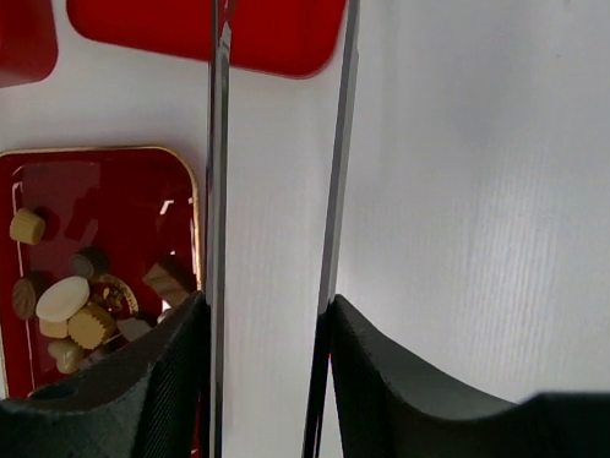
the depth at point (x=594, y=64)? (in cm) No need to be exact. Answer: 28 centimetres
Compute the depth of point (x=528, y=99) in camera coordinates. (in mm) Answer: 285 millimetres
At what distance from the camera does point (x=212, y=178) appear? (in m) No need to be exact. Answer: 0.32 metres
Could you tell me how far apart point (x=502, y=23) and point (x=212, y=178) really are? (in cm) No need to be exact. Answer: 20 centimetres
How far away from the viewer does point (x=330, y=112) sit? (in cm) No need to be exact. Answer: 30 centimetres
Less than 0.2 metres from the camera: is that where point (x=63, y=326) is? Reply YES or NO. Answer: NO
